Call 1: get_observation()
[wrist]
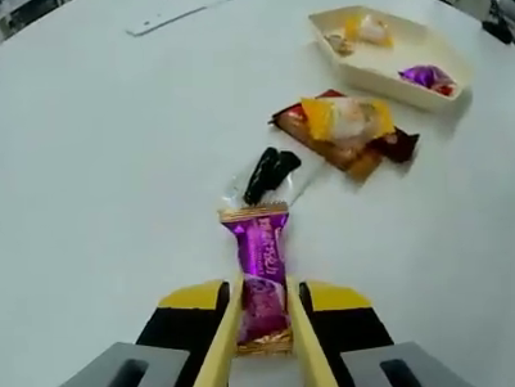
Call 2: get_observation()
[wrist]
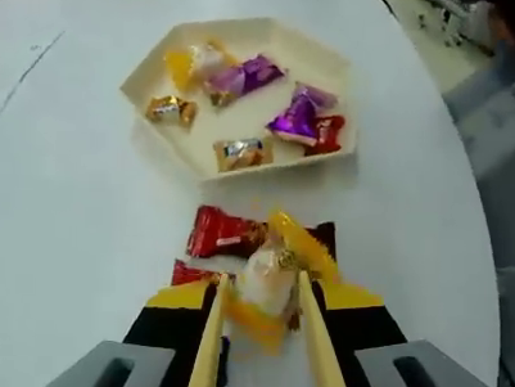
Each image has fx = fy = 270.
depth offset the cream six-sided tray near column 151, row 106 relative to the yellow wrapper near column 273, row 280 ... 0.076 metres.
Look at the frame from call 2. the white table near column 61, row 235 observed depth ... 0.166 metres.
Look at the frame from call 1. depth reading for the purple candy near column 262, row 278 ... 0.133 metres.
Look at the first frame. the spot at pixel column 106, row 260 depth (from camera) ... 0.159 metres.
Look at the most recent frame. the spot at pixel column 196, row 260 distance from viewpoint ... 0.173 metres.
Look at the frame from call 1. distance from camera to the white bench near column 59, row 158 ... 0.206 metres.
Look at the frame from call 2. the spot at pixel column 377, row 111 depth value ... 0.263 metres.
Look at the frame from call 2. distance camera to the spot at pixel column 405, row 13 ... 2.223 metres.
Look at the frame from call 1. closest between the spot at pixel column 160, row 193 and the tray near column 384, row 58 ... The spot at pixel column 160, row 193.
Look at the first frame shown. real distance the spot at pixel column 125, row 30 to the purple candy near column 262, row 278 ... 0.429 metres.
